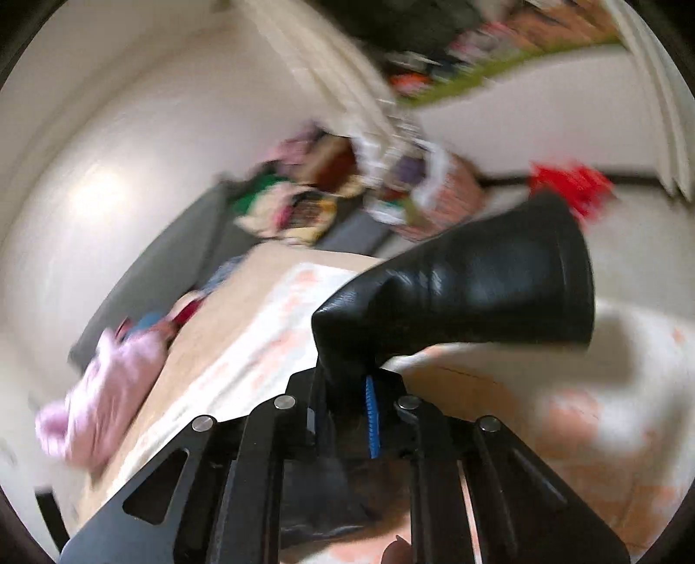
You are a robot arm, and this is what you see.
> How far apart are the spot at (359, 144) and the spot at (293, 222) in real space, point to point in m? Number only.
0.67
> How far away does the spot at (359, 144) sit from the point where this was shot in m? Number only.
1.52
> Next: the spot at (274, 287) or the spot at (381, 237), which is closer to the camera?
spot at (274, 287)
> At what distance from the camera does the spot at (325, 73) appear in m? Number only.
1.25
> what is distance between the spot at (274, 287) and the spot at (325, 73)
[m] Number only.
1.39
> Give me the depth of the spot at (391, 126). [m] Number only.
1.35
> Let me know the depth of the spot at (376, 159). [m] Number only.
1.47
